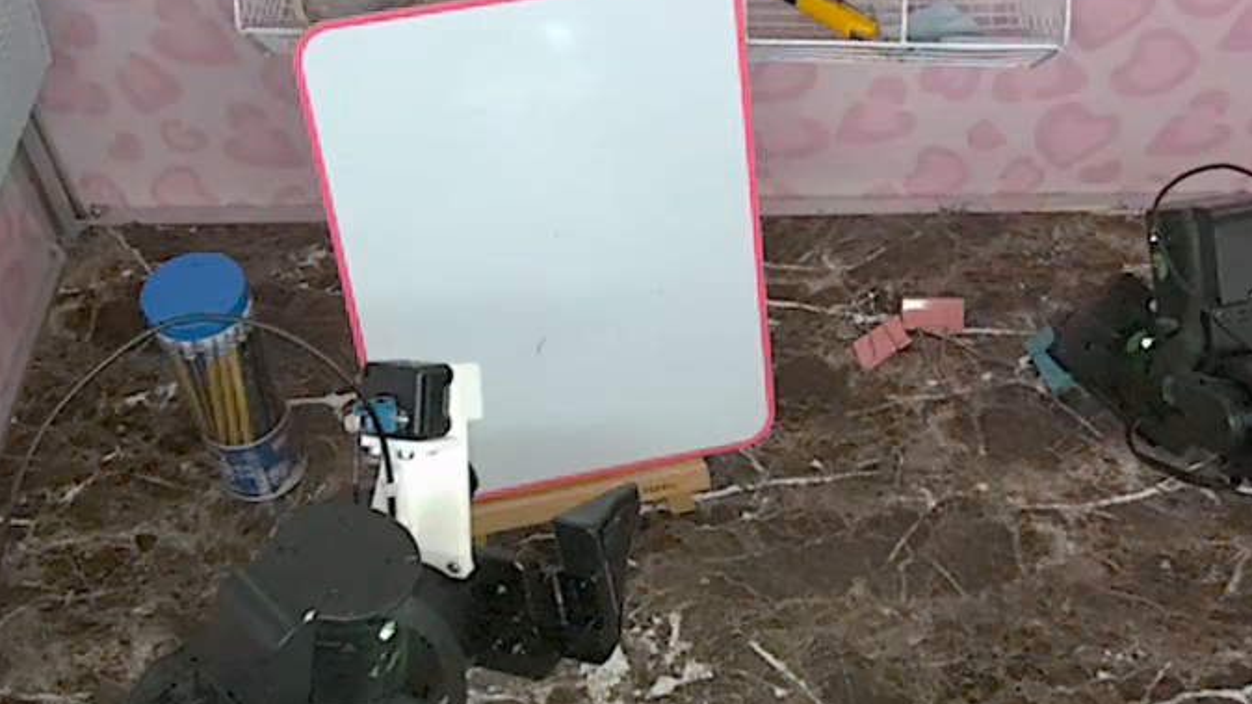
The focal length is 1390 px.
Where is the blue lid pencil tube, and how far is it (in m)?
(197, 305), 0.906 m
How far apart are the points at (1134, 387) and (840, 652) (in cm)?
29.6
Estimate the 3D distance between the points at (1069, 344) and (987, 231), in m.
0.415
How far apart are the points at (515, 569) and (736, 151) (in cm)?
41.2
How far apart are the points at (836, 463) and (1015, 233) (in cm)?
30.2
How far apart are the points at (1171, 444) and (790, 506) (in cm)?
30.0
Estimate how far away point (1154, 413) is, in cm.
78.1
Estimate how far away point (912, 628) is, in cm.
97.4
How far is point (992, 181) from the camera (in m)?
1.257
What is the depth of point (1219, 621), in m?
0.978
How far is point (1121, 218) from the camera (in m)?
1.223
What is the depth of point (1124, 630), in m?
0.972
